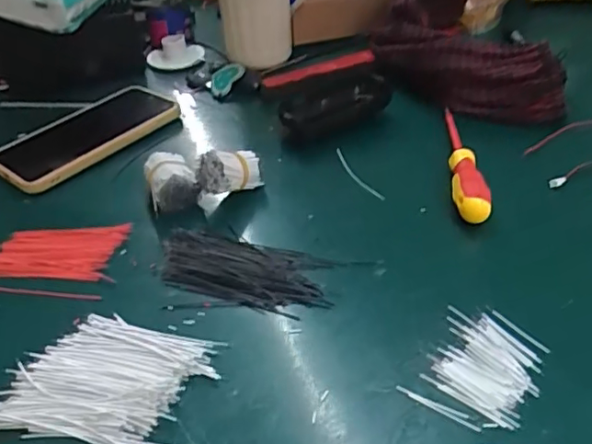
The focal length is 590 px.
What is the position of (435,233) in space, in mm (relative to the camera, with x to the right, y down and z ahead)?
(101, 8, 427)

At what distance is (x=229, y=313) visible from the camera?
0.372m

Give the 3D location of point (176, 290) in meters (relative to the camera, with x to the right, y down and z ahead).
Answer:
(-0.080, 0.046, 0.388)

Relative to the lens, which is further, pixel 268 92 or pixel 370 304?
pixel 268 92

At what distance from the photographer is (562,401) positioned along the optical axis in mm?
313

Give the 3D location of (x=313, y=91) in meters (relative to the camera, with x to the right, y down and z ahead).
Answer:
(0.017, -0.126, 0.565)

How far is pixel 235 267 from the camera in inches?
15.52

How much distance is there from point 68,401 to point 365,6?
21.45 inches

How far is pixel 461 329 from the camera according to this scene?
0.351m

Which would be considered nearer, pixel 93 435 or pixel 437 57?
pixel 93 435

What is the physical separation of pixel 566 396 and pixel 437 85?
1.059ft

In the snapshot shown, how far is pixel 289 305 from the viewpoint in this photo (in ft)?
1.222

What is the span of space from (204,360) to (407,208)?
0.199 metres

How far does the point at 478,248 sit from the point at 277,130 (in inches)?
8.39

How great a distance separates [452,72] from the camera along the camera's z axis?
0.548 m

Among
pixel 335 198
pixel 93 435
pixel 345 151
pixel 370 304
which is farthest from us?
pixel 345 151

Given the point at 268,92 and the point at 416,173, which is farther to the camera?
the point at 268,92

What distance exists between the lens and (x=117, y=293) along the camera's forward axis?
1.286 ft

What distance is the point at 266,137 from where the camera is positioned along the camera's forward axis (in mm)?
528

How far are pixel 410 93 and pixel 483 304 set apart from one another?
25.6 centimetres

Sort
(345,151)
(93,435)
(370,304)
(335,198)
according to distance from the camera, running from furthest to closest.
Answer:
(345,151) > (335,198) > (370,304) > (93,435)

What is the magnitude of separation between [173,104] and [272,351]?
0.984 ft

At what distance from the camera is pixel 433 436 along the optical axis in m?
0.299
